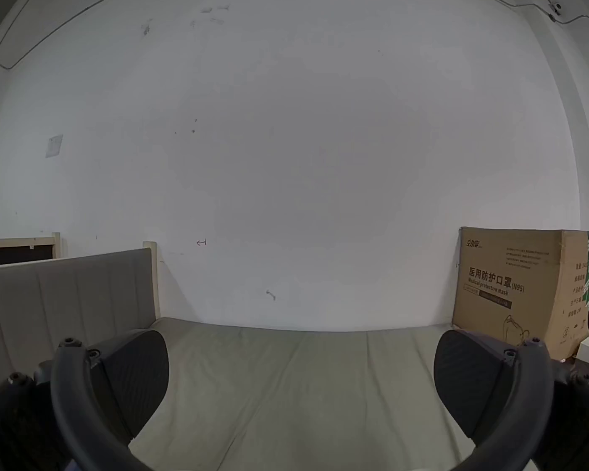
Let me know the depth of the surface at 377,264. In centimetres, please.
Approximately 103.0 centimetres.
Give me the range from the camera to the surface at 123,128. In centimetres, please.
It's 105.0 centimetres away.
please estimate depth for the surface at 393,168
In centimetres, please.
It's roughly 100.4 centimetres from the lens.
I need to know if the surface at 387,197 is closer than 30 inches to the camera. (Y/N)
N.
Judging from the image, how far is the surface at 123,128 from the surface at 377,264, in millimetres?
1544 millimetres
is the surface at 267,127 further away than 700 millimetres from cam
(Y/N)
Y.
